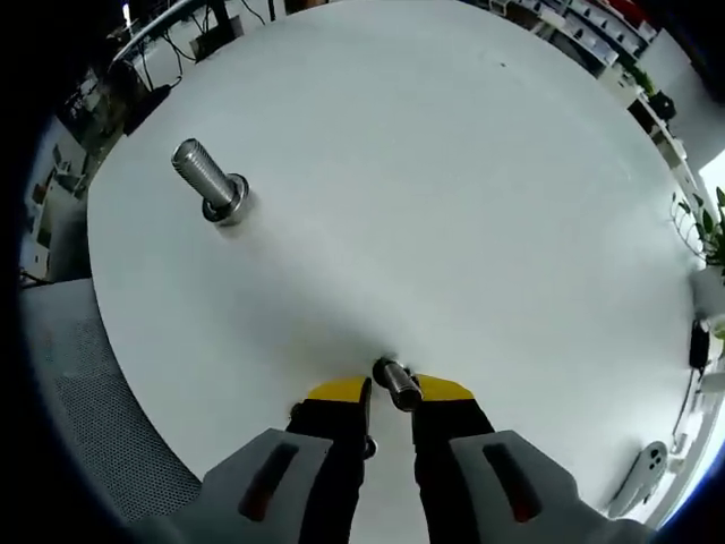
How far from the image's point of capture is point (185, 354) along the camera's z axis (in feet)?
0.414

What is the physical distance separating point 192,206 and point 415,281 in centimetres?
19.4

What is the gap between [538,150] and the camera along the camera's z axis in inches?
7.47

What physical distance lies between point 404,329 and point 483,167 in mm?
146

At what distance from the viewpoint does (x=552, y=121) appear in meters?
0.210

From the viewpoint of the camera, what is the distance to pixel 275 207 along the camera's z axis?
155 millimetres

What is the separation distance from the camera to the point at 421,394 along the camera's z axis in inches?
3.33

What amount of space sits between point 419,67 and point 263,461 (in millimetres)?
355

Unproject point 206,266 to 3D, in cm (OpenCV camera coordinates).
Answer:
(-12.8, -0.4, 14.3)

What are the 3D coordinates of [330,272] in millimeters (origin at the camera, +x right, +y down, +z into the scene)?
(-31, 0, 147)

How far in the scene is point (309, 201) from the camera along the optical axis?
158 millimetres

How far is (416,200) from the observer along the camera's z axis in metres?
0.163

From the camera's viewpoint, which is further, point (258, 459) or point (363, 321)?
point (363, 321)

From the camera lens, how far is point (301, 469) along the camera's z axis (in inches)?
1.66

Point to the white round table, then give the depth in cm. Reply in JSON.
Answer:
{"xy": [453, 193], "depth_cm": 16.6}

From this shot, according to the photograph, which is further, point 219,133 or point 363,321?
point 219,133

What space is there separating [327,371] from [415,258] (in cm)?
8.9

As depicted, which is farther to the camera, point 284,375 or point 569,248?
point 569,248
